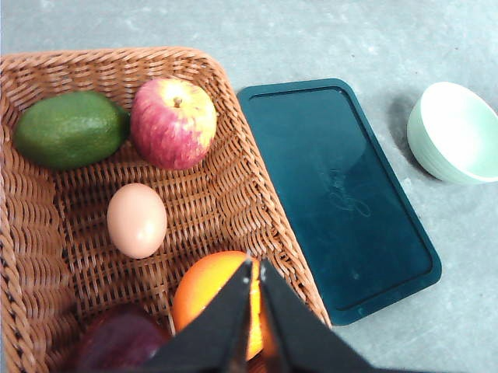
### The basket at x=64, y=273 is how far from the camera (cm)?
26.4

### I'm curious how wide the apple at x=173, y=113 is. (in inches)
2.7

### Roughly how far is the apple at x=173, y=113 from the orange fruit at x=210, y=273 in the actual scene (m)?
0.126

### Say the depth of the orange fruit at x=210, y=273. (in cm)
25.0

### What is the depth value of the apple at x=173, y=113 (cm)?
27.6

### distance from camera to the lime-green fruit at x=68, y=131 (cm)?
26.3

